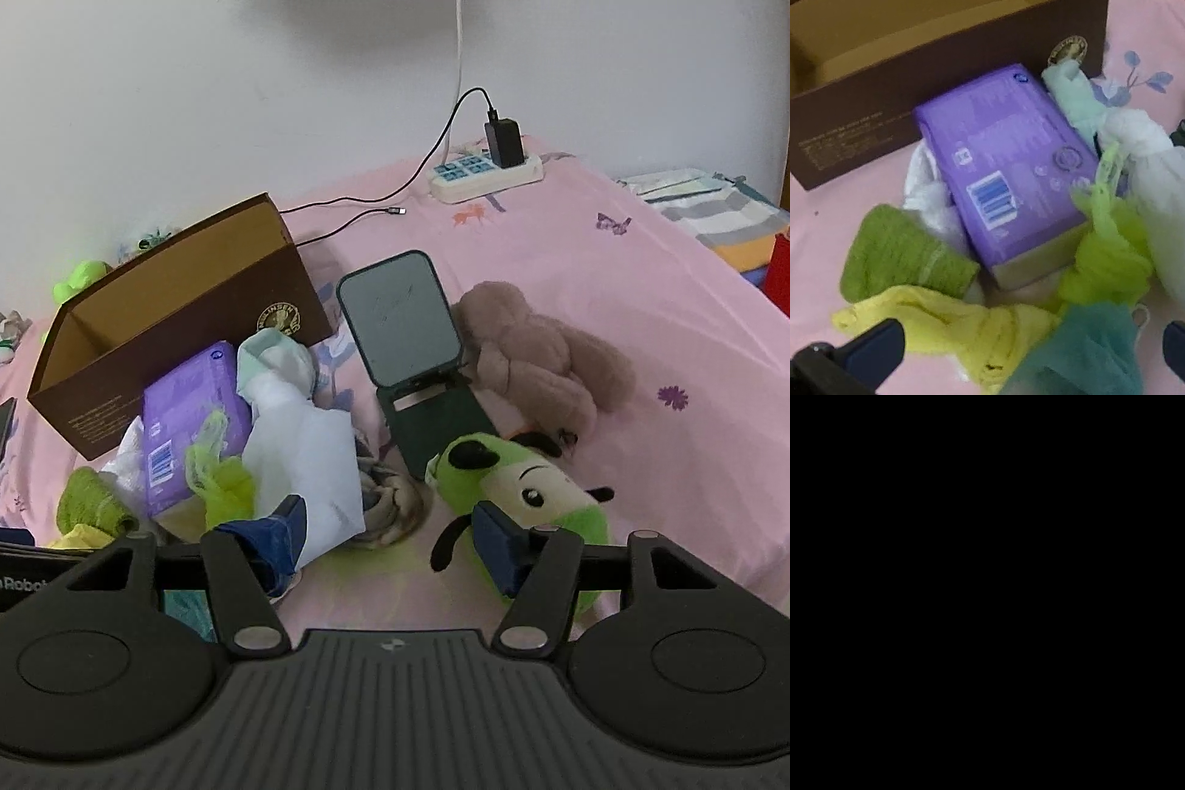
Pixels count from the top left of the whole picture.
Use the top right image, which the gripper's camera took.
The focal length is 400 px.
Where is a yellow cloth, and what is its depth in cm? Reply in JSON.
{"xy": [950, 318], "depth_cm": 20.4}
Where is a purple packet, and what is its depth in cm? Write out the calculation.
Location: (1009, 170)
Edges: (955, 203), (1084, 141)
Size in the image = √((1084 - 955)² + (203 - 141)²) = 143 px
True size ≈ 9.7 cm
Depth = focal length · true size / size in the image = 400 · 9.7 / 143 = 27.1 cm
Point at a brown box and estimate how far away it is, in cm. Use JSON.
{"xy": [929, 48], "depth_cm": 25.9}
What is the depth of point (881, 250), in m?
0.208
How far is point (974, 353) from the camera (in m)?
0.201
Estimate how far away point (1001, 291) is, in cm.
26.8
